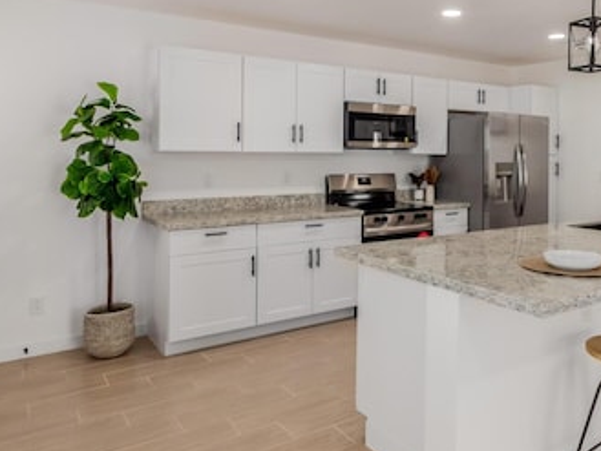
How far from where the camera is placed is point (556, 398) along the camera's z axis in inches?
90.3

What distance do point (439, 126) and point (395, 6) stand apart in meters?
1.78

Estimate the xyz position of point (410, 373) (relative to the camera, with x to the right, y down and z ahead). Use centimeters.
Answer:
(48, 62, 237)

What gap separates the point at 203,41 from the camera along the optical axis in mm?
4398

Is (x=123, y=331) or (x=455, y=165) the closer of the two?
(x=123, y=331)

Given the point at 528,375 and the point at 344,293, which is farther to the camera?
the point at 344,293

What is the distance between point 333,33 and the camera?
463 cm

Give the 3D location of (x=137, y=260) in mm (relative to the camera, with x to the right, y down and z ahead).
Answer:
(-1179, 234, 4425)

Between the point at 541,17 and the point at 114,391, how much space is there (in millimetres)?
3776

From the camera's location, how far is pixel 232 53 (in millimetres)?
4302

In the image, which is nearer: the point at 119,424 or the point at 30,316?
the point at 119,424

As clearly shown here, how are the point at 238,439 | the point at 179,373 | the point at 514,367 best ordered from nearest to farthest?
the point at 514,367
the point at 238,439
the point at 179,373

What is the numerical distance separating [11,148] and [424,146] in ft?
10.8

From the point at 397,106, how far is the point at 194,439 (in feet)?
10.3

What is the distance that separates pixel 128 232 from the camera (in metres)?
4.37

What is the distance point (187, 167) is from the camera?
4.45 m

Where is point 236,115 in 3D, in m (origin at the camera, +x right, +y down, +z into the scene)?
(-0.47, -0.85, 4.28)

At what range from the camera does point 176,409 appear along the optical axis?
3247 millimetres

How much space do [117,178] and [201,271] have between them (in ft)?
2.73

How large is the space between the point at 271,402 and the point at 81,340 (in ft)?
5.66

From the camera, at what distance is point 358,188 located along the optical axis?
16.8 ft

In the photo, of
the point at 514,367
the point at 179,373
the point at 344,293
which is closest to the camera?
the point at 514,367

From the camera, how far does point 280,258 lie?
427 centimetres
